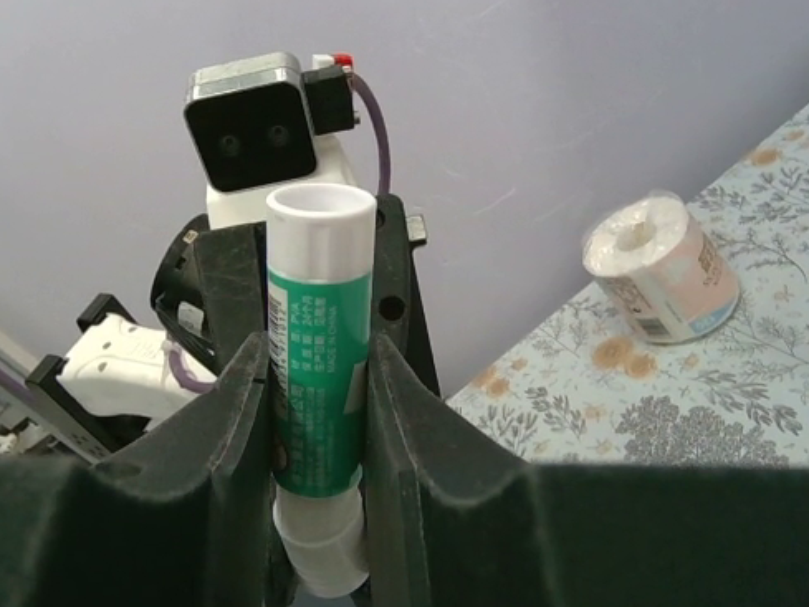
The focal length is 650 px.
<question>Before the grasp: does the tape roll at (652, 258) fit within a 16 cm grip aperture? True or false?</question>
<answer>true</answer>
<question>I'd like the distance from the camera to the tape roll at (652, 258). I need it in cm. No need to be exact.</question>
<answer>around 59 cm</answer>
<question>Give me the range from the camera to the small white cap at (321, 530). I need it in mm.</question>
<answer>around 132 mm</answer>
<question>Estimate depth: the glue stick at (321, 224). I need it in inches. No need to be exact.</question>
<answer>around 4 in</answer>
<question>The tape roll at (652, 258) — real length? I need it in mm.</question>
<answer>around 145 mm</answer>
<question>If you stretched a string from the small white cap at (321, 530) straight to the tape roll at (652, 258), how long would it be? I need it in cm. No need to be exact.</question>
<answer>around 55 cm</answer>
